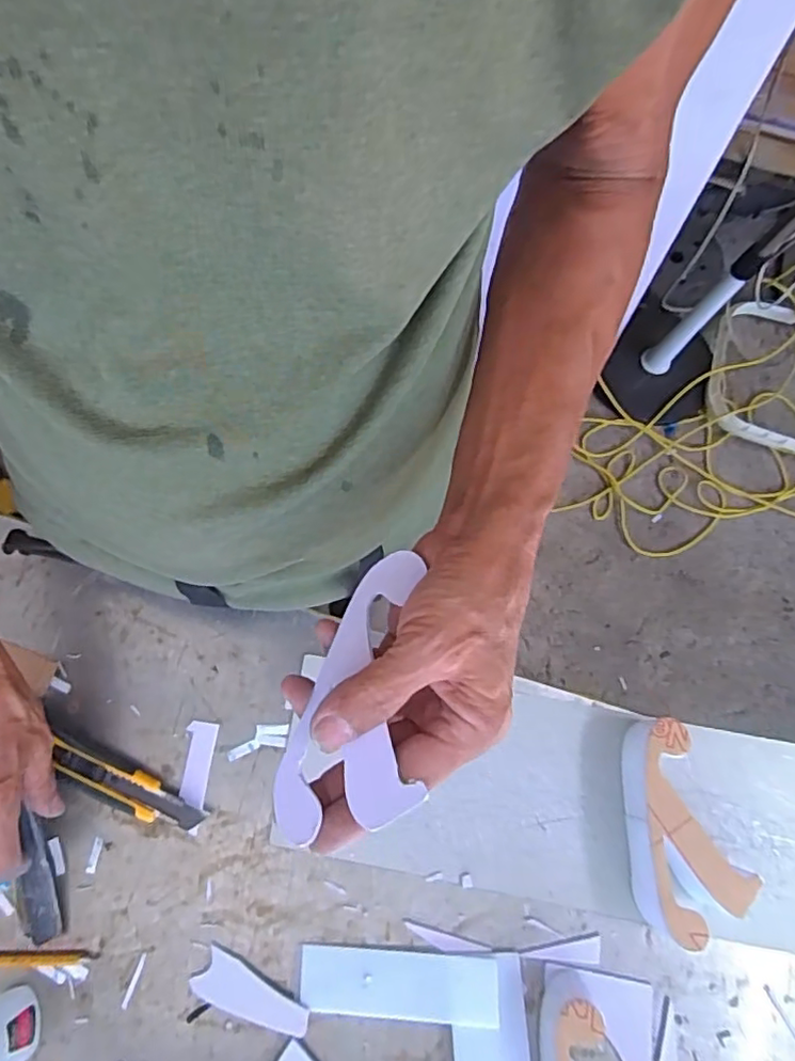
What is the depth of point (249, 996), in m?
0.42
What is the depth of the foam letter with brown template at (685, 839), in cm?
43.1
